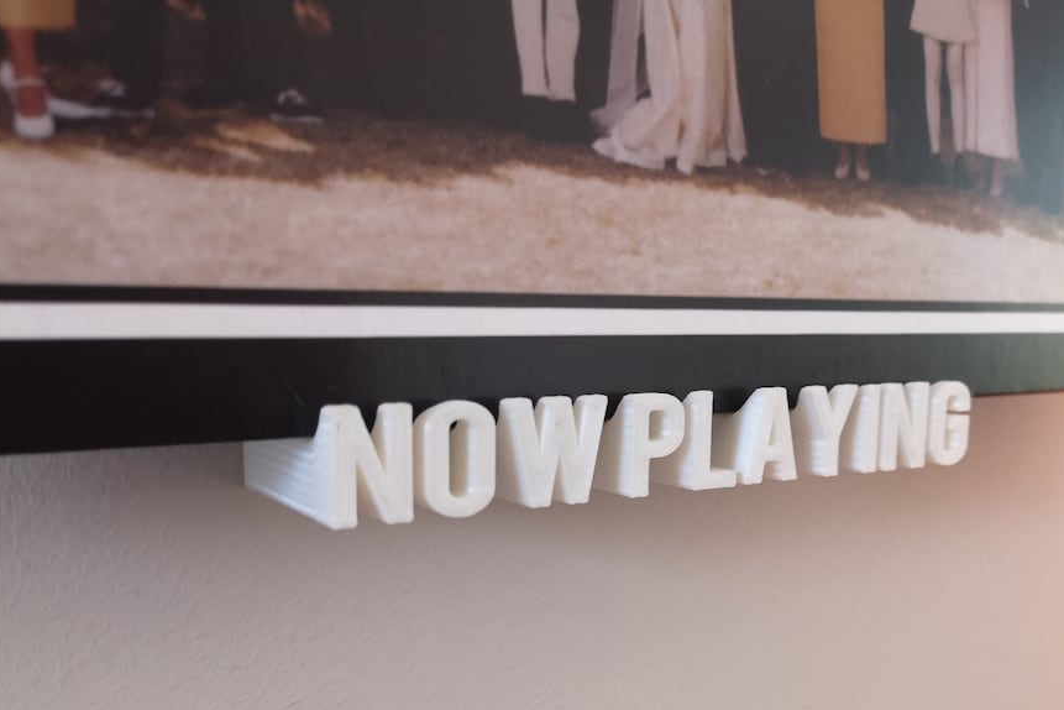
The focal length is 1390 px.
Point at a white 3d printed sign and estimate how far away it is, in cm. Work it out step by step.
Pixel: (601, 447)
Edge pixels: (244, 473), (969, 419)
Size in the image = √((969 - 244)² + (473 - 419)²) = 727 px
Physical size ≈ 13.0 cm
Depth = focal length × physical size / size in the image = 1390 × 13.0 / 727 = 24.9 cm
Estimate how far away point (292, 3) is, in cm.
22.5
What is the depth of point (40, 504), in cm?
23.5
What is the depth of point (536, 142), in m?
0.250
